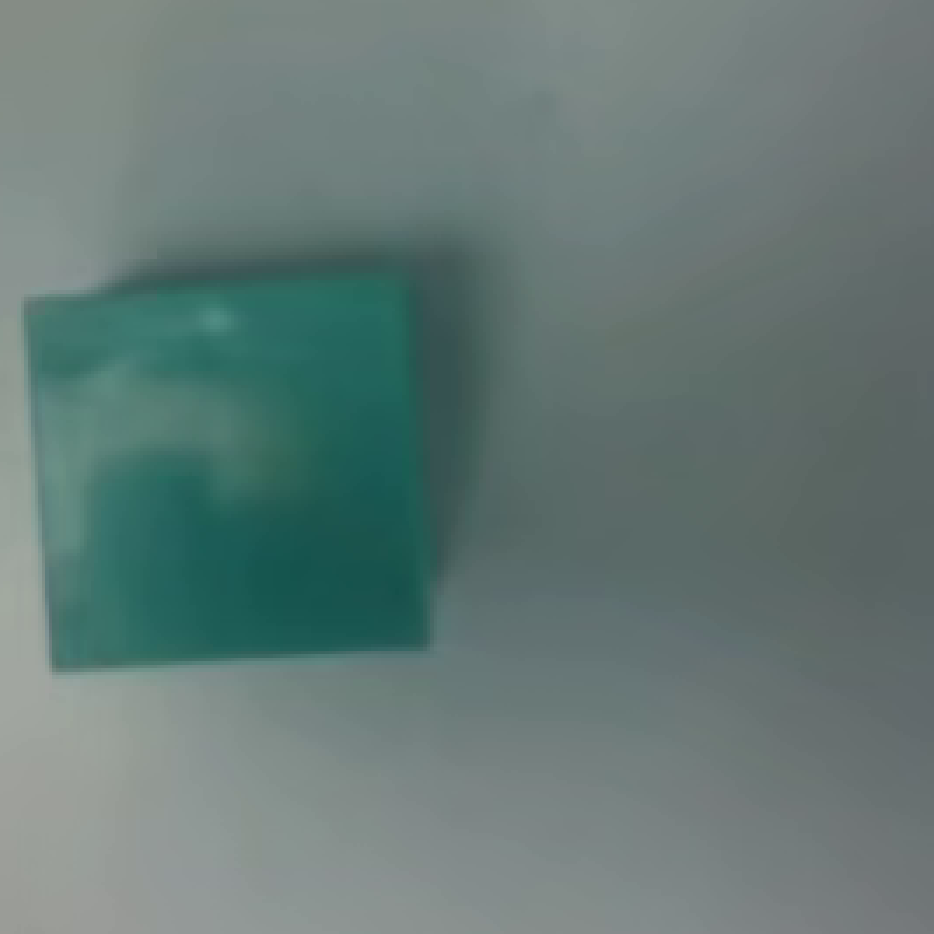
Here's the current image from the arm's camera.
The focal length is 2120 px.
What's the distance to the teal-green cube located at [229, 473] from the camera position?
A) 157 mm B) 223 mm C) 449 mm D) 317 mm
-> B) 223 mm
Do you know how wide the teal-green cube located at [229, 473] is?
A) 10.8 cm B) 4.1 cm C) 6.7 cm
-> B) 4.1 cm
